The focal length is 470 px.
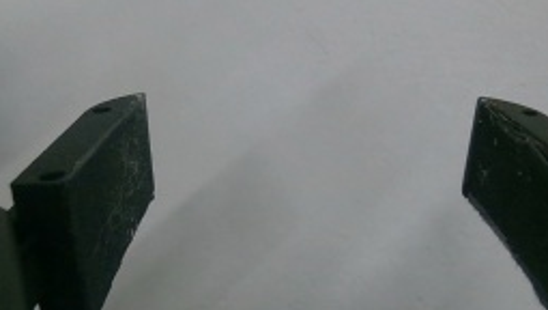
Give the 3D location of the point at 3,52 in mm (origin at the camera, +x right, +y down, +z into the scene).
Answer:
(-89, -34, 152)

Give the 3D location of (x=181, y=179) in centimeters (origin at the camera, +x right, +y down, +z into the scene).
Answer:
(-2.8, 0.7, 14.4)

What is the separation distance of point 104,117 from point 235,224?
6.0 cm

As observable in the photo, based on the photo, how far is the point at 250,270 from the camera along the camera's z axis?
0.138 meters

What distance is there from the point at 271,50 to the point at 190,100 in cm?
3.4

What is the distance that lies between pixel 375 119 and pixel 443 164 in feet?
0.089

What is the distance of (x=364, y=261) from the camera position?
0.463 ft

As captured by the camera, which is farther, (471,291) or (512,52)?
(512,52)

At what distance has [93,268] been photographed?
0.080 meters

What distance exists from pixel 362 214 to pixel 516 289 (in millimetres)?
52

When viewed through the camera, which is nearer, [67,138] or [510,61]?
[67,138]

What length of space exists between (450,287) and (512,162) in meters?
0.063

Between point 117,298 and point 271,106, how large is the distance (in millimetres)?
74

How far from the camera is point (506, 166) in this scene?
0.094 meters

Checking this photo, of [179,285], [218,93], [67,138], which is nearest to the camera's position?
[67,138]

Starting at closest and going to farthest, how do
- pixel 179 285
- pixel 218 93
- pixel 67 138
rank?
pixel 67 138 < pixel 179 285 < pixel 218 93

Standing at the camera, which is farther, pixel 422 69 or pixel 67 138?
pixel 422 69

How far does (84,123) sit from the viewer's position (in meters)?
0.091

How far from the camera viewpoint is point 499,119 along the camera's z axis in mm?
95

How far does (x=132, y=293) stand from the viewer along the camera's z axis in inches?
5.22

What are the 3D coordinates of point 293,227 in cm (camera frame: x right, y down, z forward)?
(0.6, 2.2, 14.3)

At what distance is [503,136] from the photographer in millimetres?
93

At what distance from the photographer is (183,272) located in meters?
0.136
